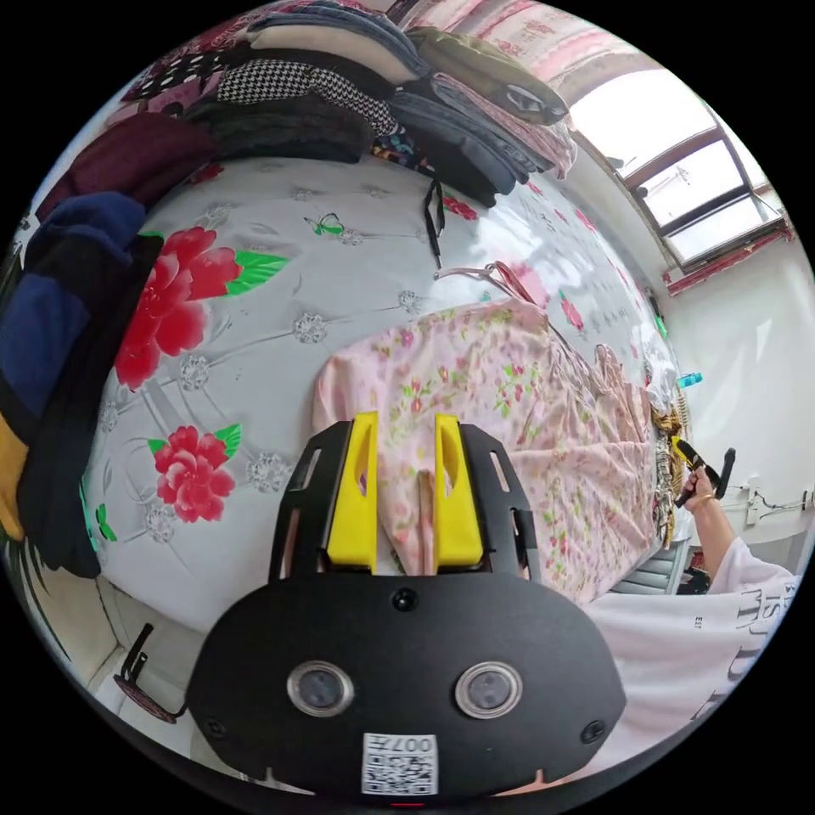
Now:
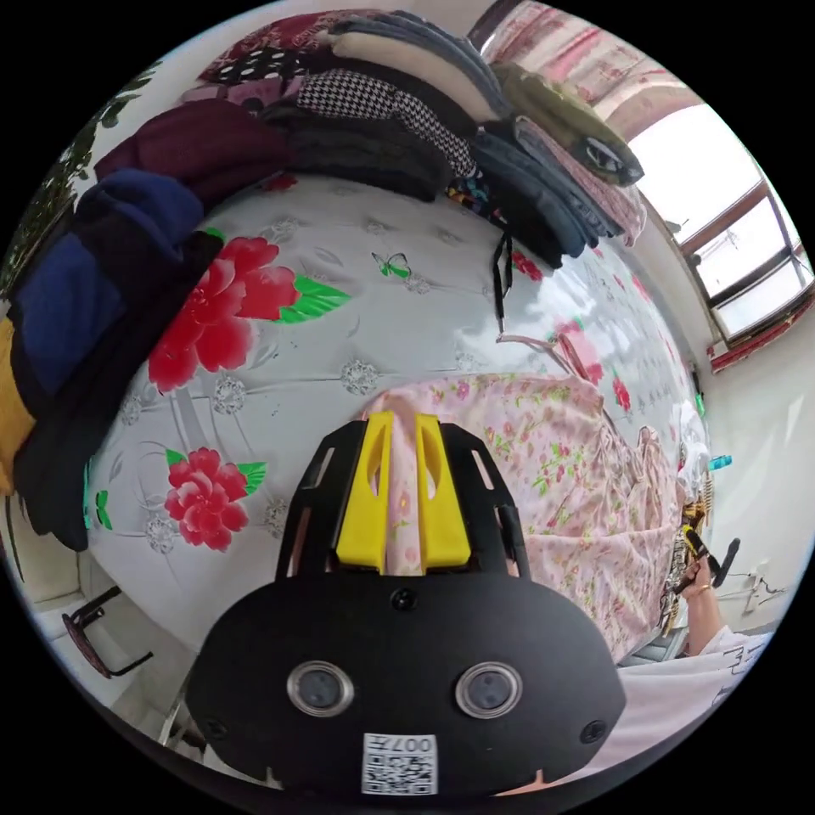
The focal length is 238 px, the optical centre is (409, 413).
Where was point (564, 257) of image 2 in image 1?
[497, 196]
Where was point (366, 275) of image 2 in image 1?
[301, 238]
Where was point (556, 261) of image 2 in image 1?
[490, 201]
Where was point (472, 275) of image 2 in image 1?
[404, 222]
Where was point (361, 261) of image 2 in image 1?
[294, 226]
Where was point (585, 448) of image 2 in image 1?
[538, 364]
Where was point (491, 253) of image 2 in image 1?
[421, 200]
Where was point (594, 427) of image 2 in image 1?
[543, 344]
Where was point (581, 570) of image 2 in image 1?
[562, 480]
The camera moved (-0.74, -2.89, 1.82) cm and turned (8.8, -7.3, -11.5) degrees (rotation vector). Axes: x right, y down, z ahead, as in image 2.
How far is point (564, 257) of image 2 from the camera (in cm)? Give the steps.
In image 1: (497, 196)
Lens distortion: too large to triangulate
Estimated depth ≈ 45.7 cm
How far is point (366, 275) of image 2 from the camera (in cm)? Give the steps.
In image 1: (301, 238)
Lens distortion: too large to triangulate
Estimated depth ≈ 23.6 cm
